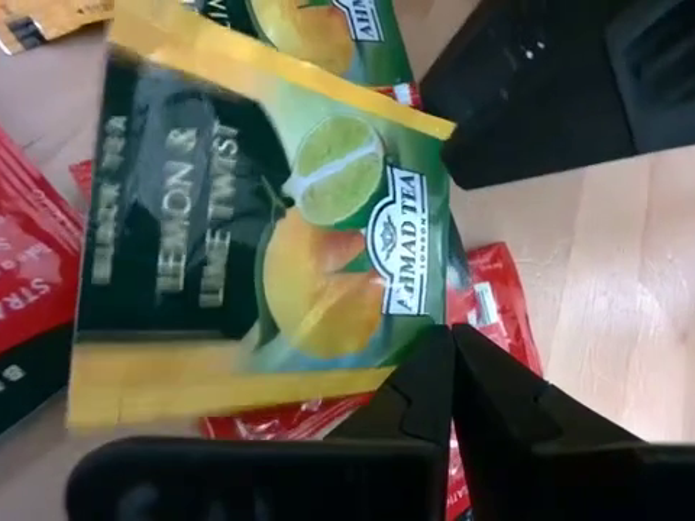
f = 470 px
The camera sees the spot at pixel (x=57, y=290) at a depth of 7.8 cm.
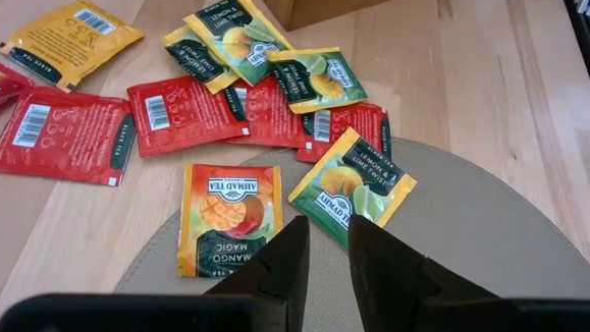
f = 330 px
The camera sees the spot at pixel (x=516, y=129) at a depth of 30.7 cm.
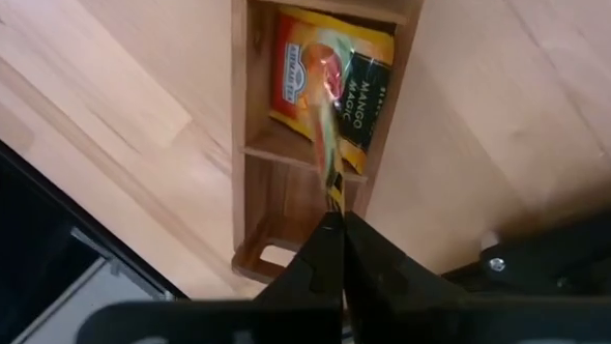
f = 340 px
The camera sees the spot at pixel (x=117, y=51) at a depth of 23.2 cm.
